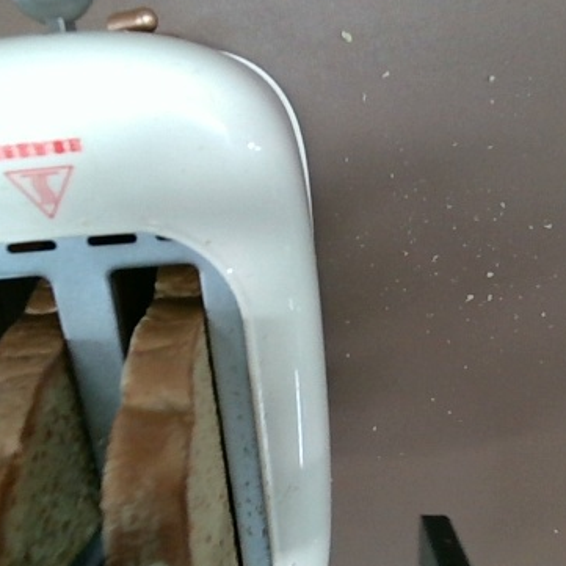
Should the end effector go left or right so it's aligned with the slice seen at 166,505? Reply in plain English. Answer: My answer: left.
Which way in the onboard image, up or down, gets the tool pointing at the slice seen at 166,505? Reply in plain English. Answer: Shift up, then it points at the slice seen at 166,505.
